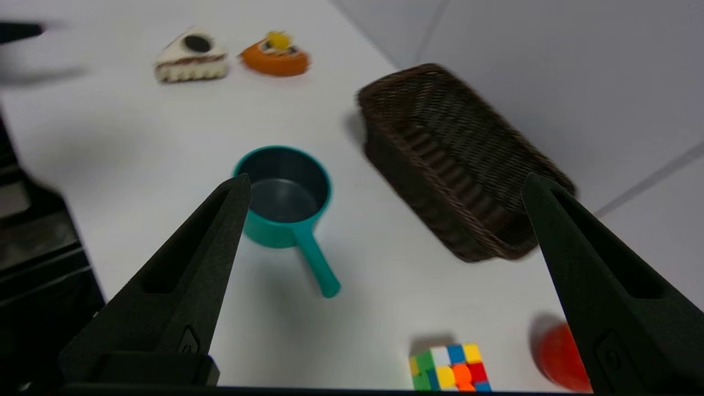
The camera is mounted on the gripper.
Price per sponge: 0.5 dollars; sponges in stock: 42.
> How far is pixel (336, 334) from the pan at pixel (275, 233) (metres)? Roughly is fine.
approximately 0.13 metres
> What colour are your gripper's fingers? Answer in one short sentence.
My gripper's fingers are black.
> Give me the range from the camera to pixel (482, 117). Answer in metres. Roughly is fine.
approximately 0.56 metres
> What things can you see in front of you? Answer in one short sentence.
I can see a small pan, a woven basket, a puzzle cube, a red rounded object, a cake slice and a small orange item with a yellow top.
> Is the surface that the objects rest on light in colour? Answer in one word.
Yes
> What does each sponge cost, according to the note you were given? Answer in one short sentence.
Each sponge costs 0.5 dollars.
